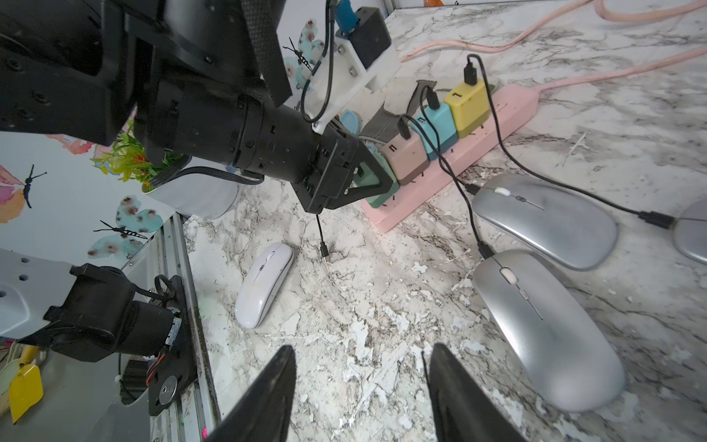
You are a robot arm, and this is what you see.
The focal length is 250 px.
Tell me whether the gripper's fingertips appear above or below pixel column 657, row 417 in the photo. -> Above
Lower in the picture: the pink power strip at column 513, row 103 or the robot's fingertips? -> The robot's fingertips
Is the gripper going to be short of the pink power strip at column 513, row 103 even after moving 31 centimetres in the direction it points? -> No
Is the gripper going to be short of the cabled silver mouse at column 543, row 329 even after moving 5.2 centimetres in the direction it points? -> Yes
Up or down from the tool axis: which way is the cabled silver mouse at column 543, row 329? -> Down
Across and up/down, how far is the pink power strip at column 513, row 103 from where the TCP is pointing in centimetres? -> 17.7 centimetres to the right and 7.3 centimetres up
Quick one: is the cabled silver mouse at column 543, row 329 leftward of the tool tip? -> No
